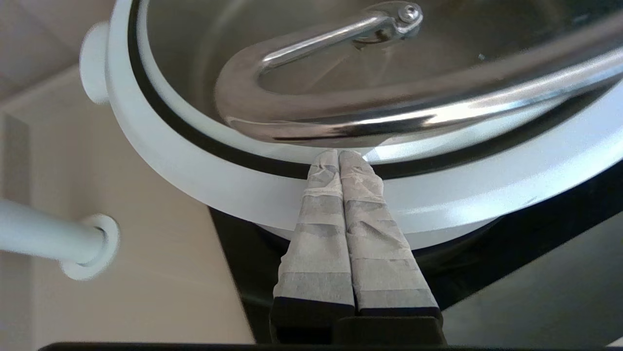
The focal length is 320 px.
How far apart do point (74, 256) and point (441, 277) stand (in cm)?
28.8

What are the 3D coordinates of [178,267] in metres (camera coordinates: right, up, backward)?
(-0.109, -0.072, -0.257)

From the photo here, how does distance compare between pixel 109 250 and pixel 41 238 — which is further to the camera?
pixel 109 250

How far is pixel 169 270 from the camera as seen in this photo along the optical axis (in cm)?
25.8

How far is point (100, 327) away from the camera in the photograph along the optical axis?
0.820 feet

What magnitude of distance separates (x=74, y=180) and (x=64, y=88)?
117mm

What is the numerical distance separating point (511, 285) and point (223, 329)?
0.672 ft

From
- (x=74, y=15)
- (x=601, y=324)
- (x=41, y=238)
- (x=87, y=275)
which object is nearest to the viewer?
(x=601, y=324)

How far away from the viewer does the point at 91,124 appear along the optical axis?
13.47 inches

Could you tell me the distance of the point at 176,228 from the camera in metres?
0.271

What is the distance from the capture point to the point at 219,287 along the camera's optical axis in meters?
0.245

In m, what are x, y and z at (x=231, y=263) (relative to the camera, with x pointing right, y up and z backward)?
(-0.063, -0.066, -0.248)

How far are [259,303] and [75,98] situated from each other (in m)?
0.321

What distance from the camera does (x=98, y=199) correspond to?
0.987 ft

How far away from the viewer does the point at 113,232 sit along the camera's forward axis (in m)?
0.280

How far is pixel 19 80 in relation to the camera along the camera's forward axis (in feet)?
1.154

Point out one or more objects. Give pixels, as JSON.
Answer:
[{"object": "lid", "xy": [438, 190]}, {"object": "steel loop handle", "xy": [312, 105]}]

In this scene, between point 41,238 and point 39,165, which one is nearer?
point 41,238
